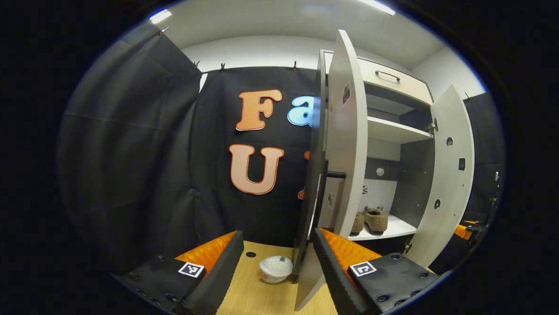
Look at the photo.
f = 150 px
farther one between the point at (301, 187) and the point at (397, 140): point at (301, 187)
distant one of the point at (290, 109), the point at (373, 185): point at (290, 109)
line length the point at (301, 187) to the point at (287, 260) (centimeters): 46.2
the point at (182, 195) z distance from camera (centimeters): 73.6
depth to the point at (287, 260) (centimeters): 47.4
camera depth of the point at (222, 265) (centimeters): 7.2
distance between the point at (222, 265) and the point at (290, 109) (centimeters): 89.2
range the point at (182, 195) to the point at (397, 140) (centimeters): 124.3
